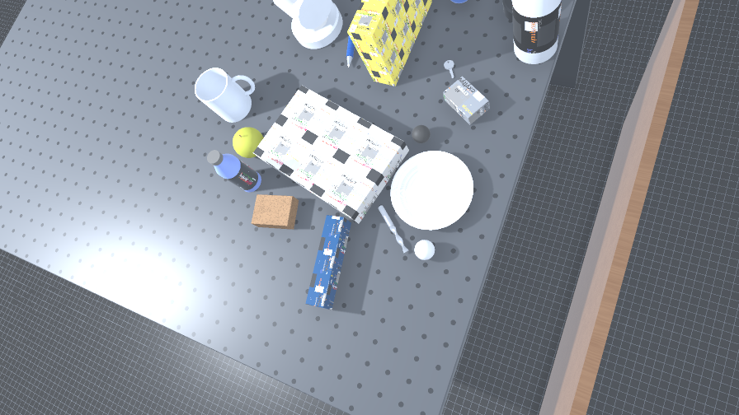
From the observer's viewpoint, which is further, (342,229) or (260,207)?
(260,207)

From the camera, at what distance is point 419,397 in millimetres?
930

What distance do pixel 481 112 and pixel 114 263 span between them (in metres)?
0.93

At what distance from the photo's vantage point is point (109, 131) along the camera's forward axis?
135.1 cm

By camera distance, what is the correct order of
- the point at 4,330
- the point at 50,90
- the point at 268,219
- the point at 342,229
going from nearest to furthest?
the point at 342,229, the point at 268,219, the point at 50,90, the point at 4,330

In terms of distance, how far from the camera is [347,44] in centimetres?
120.7

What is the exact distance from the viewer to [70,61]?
4.847 ft

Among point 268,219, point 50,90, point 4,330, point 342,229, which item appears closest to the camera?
point 342,229

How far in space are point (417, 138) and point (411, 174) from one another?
0.08 metres

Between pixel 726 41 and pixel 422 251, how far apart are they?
1.40 meters

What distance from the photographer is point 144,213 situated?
1237mm

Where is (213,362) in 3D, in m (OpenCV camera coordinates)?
(-0.572, 0.569, 1.836)

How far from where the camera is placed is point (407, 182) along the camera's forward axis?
1050 mm

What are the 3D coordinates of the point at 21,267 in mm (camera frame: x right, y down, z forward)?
(-1554, 267, 2237)

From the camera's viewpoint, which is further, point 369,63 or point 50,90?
point 50,90

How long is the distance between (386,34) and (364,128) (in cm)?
19.5

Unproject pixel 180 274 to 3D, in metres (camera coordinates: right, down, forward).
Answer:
(-0.436, 0.155, 1.156)

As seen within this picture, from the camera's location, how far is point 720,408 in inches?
53.75

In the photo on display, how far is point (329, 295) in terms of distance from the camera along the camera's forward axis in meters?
1.00

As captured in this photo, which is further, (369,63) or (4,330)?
(4,330)

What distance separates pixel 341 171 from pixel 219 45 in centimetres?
55.7

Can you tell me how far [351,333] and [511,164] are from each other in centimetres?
46.6

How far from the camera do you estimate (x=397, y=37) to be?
1062 mm
